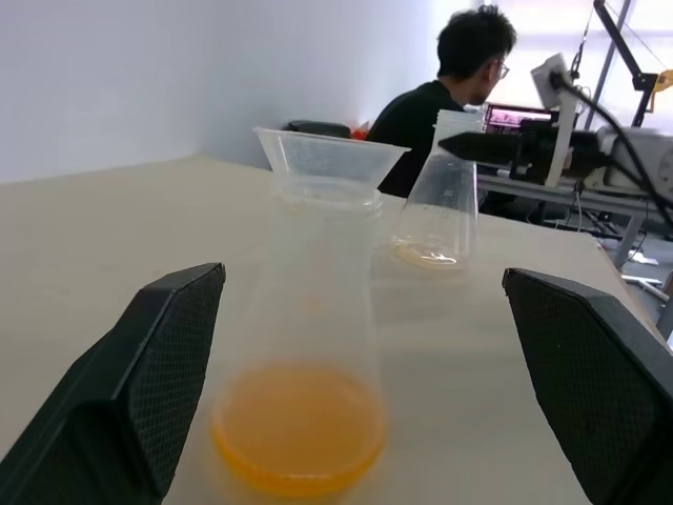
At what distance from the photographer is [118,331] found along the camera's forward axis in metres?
0.064

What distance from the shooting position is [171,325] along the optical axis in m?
0.069

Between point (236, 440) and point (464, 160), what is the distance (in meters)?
0.301

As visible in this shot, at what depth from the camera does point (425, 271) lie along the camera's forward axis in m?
0.455

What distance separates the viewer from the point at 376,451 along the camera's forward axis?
20.7cm

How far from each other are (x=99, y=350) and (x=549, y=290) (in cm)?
8.2

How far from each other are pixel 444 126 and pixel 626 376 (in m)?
0.348

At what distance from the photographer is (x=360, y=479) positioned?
192 mm

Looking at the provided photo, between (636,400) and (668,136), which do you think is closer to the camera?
(636,400)

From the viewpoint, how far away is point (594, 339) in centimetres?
6.8

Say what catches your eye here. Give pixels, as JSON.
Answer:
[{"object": "person", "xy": [447, 88]}, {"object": "orange liquid", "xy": [300, 426]}, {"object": "funnel", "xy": [328, 157]}]

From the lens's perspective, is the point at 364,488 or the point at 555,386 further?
the point at 364,488

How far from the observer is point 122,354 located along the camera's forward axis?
0.198 feet

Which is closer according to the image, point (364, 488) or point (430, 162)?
point (364, 488)

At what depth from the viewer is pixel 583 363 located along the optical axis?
0.069 metres

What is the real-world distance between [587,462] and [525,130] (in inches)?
13.05

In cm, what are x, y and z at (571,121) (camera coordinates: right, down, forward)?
(18.3, -10.4, 31.8)

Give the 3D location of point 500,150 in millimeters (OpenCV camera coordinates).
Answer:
(140, -90, 354)
